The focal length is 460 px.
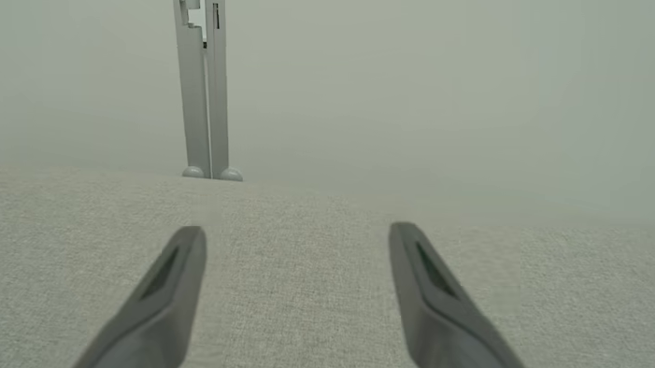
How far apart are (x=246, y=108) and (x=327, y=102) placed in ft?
0.419

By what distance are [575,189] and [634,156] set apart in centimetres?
9.0

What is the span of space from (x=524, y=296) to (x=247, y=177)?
53.3cm

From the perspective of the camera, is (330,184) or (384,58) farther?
(330,184)

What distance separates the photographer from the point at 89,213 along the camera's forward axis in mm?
360

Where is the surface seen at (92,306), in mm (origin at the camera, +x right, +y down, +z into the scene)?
(-142, 75, 264)

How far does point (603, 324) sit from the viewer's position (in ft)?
0.998

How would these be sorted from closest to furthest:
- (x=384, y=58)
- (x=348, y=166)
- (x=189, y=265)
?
(x=189, y=265), (x=384, y=58), (x=348, y=166)

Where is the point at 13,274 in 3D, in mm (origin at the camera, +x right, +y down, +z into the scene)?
(-208, 60, 283)

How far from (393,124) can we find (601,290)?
42.0 cm

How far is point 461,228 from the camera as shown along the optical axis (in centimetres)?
40.2

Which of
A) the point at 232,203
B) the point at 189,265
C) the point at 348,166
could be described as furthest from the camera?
the point at 348,166

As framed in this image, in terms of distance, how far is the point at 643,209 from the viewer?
75.4 cm

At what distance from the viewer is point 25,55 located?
69.8 centimetres

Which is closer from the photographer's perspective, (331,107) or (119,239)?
(119,239)

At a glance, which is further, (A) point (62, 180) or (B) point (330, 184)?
(B) point (330, 184)

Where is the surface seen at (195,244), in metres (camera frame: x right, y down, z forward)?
(-0.028, 0.013, 0.097)

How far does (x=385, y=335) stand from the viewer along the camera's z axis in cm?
27.0

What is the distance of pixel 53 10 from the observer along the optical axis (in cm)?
66.6

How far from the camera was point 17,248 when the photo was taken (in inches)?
12.10

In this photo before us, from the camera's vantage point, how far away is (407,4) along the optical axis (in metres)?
0.641

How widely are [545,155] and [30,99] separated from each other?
2.715ft

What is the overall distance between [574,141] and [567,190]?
0.080 meters
